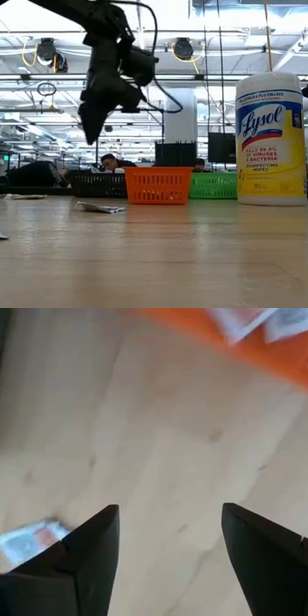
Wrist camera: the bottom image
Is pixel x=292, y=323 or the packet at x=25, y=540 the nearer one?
Between pixel x=292, y=323 and the packet at x=25, y=540, the lens is nearest to pixel x=292, y=323.
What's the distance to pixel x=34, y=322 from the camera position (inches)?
In this image, the depth of pixel x=34, y=322 is roughly 6.7 in.
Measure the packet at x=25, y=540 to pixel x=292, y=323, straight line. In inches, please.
Between the packet at x=25, y=540 and pixel x=292, y=323, the distance is 10.1 in.
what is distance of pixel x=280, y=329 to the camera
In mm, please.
The depth of pixel x=280, y=329 is 170 mm.
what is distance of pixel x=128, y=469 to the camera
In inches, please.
The camera is separated from pixel x=128, y=469 by 8.6 in.
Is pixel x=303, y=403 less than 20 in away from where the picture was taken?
yes
